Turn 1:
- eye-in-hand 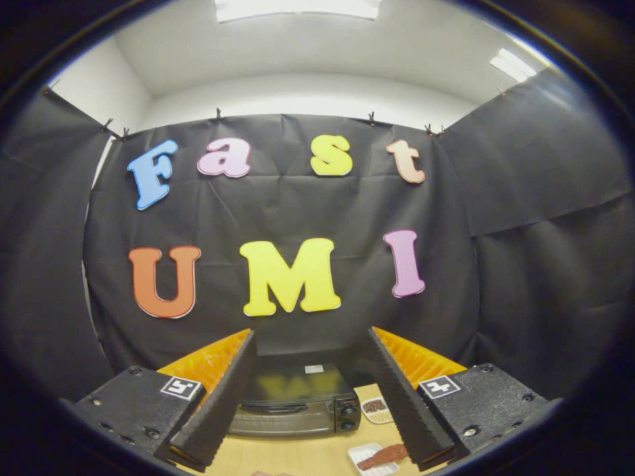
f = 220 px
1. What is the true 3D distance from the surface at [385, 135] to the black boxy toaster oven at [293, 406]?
Between the surface at [385, 135] and the black boxy toaster oven at [293, 406], the distance is 52.7 inches.
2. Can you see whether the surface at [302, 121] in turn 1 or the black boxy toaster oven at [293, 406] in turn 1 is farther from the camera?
Of the two, the surface at [302, 121] in turn 1 and the black boxy toaster oven at [293, 406] in turn 1, the farther is the surface at [302, 121] in turn 1.
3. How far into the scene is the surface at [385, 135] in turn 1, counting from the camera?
Measured from the camera, the surface at [385, 135] in turn 1 is 41.2 inches away.
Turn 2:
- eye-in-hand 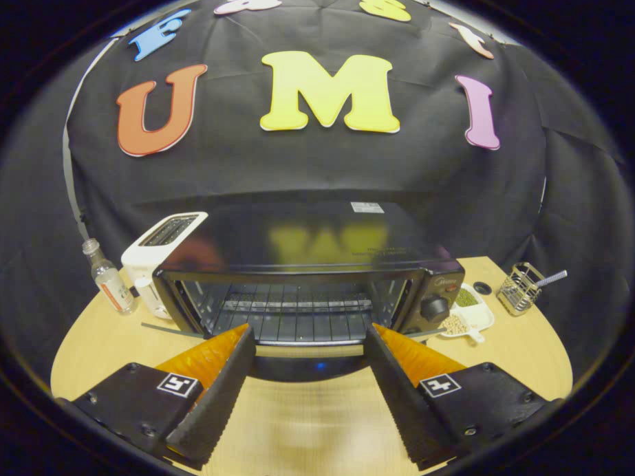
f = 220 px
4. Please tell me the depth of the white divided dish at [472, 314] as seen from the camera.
The camera is separated from the white divided dish at [472, 314] by 13.1 inches.
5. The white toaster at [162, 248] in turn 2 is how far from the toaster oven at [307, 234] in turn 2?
The vector from the toaster oven at [307, 234] in turn 2 to the white toaster at [162, 248] in turn 2 has a length of 9.6 inches.
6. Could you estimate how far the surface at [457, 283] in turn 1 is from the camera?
The distance between the lens and the surface at [457, 283] in turn 1 is 33.6 inches.
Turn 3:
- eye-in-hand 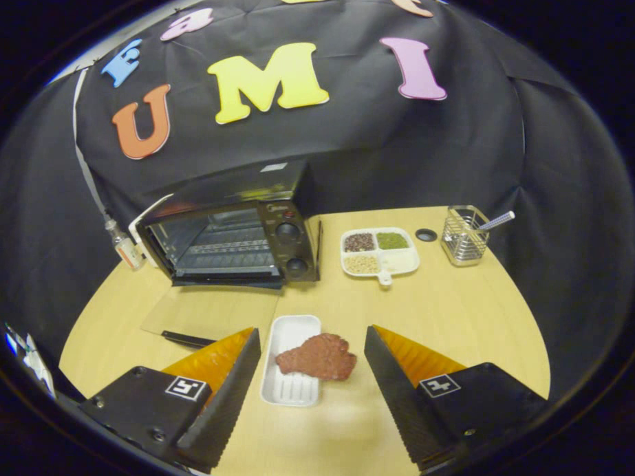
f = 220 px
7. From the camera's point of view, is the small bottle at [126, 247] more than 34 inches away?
no
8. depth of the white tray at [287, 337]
From where the picture was taken, the white tray at [287, 337] is about 11.6 inches away.
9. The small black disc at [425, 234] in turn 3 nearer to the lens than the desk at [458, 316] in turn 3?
no
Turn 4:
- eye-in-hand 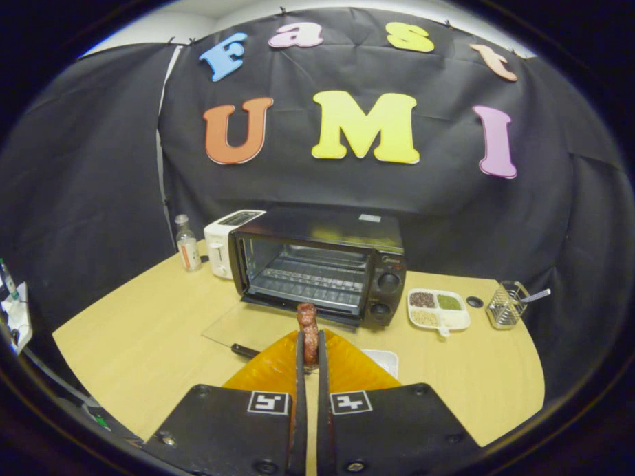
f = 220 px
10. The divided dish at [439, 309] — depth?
The depth at the divided dish at [439, 309] is 16.9 inches.
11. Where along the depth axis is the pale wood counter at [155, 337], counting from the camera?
From the look of it, the pale wood counter at [155, 337] is 13.0 inches from the camera.
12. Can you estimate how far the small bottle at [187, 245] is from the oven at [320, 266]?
distance from the oven at [320, 266] to the small bottle at [187, 245] is roughly 15.9 inches
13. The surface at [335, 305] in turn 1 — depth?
From the look of it, the surface at [335, 305] in turn 1 is 29.8 inches from the camera.
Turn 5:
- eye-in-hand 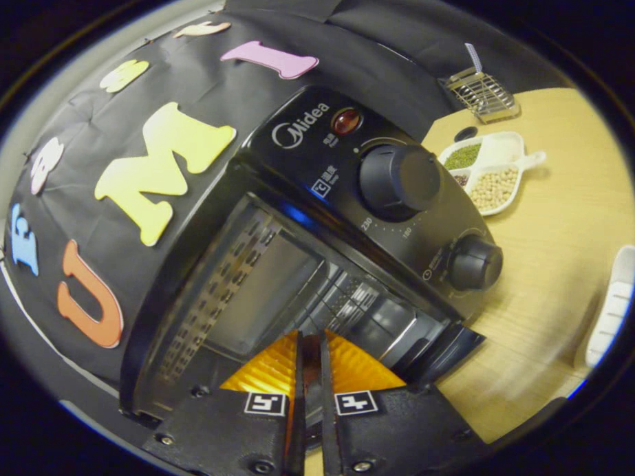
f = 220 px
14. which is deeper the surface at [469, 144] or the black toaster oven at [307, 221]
Comparing how far the surface at [469, 144] and the black toaster oven at [307, 221] are from the camera, the farther is the surface at [469, 144].
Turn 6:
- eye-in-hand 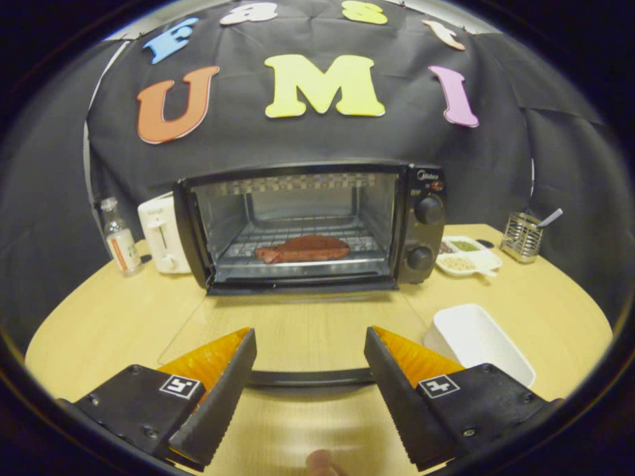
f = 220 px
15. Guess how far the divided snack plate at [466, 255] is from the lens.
The divided snack plate at [466, 255] appears at a camera distance of 14.1 inches.
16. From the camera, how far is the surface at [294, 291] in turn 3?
From where the picture was taken, the surface at [294, 291] in turn 3 is about 15.7 inches away.
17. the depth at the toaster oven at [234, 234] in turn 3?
The distance from the camera to the toaster oven at [234, 234] in turn 3 is 20.7 inches.
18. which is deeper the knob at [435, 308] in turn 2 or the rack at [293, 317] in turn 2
Between the knob at [435, 308] in turn 2 and the rack at [293, 317] in turn 2, the object deeper in the scene is the rack.
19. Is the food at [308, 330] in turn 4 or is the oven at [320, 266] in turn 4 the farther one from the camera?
Measured from the camera, the farther of the food at [308, 330] in turn 4 and the oven at [320, 266] in turn 4 is the oven.
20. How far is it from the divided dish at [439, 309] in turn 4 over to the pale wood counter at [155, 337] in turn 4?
From the divided dish at [439, 309] in turn 4 to the pale wood counter at [155, 337] in turn 4 it is 25.3 inches.
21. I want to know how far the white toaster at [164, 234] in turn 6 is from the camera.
The distance between the lens and the white toaster at [164, 234] in turn 6 is 12.7 inches.
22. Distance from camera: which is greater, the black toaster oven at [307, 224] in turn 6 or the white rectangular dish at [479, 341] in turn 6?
Comparing the black toaster oven at [307, 224] in turn 6 with the white rectangular dish at [479, 341] in turn 6, the object at greater depth is the black toaster oven.
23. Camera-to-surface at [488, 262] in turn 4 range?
Seen from the camera, the surface at [488, 262] in turn 4 lies at a depth of 26.0 inches.
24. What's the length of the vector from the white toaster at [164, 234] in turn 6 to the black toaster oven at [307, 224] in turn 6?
The segment joining the white toaster at [164, 234] in turn 6 and the black toaster oven at [307, 224] in turn 6 has a length of 11.3 inches.
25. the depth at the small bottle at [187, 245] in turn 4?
The small bottle at [187, 245] in turn 4 sits 23.0 inches from the camera.
